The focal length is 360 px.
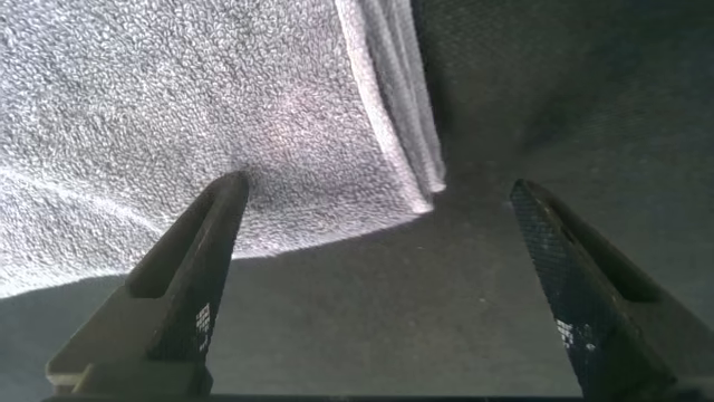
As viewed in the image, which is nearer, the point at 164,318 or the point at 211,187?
the point at 164,318

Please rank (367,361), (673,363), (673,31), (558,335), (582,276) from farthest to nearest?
(367,361)
(558,335)
(673,31)
(582,276)
(673,363)

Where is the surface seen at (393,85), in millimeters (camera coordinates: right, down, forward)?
(13, -39, 118)

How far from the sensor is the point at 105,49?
11.8cm

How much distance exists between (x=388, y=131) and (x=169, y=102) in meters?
0.079

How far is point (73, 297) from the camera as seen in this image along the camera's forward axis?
0.694 feet

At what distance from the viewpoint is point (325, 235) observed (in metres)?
0.163

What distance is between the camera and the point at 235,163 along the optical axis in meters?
0.141

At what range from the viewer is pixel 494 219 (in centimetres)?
15.4

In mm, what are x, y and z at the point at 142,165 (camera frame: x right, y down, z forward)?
(-84, -15, 142)

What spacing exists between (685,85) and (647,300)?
8.1 centimetres

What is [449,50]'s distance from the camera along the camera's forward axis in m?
0.116

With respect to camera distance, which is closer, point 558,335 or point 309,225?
point 309,225

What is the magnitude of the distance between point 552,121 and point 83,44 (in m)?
0.160

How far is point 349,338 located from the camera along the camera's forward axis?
214 millimetres

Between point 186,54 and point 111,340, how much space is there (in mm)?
90

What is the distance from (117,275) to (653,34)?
0.808 ft

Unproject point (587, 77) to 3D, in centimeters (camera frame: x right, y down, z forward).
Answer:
(7.6, -4.1, 11.6)

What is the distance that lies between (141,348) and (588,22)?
142 millimetres

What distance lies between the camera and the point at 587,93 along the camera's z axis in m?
0.119

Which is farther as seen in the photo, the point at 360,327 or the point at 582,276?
the point at 360,327

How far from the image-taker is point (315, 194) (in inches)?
5.83

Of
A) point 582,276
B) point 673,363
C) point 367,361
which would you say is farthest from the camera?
point 367,361
